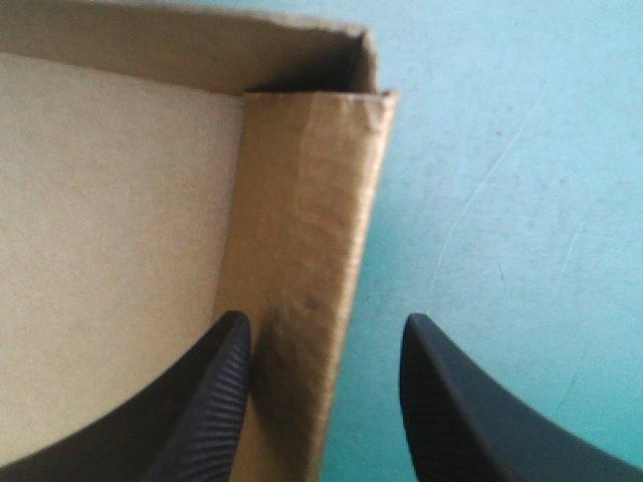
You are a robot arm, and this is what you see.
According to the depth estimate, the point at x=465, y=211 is 19.4 cm from the camera.
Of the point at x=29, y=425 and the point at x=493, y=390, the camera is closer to the point at x=493, y=390.
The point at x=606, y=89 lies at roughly 18.7 cm from the camera.
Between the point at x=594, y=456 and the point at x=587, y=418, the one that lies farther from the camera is the point at x=587, y=418.
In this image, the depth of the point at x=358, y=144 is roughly 9.1 cm.
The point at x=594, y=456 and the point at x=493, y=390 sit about 2.1 cm from each other.
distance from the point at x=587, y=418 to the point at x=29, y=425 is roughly 22.8 cm
